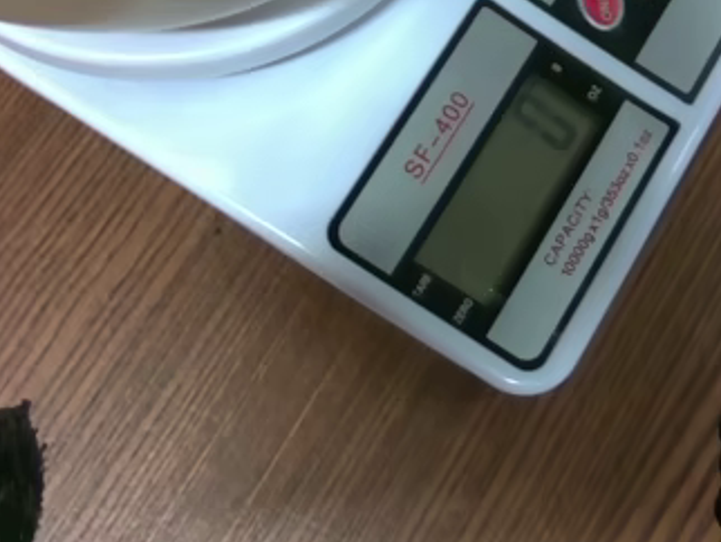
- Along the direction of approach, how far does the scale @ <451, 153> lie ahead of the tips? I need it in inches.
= 3.2
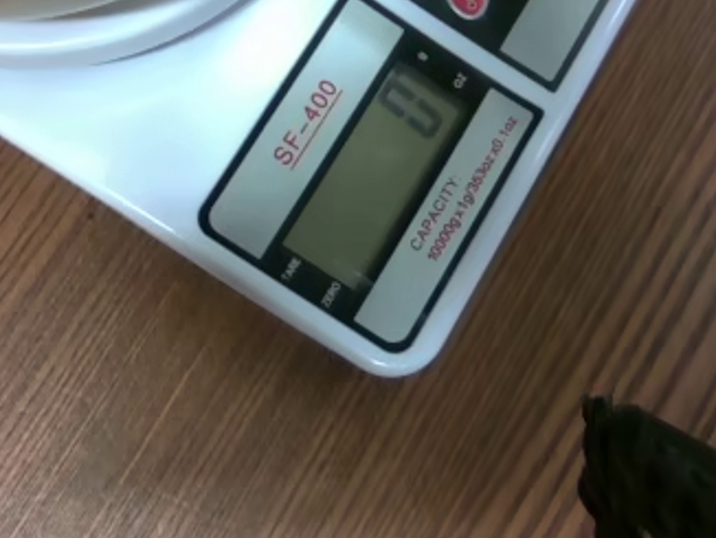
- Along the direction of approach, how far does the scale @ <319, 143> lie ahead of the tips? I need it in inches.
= 3.2
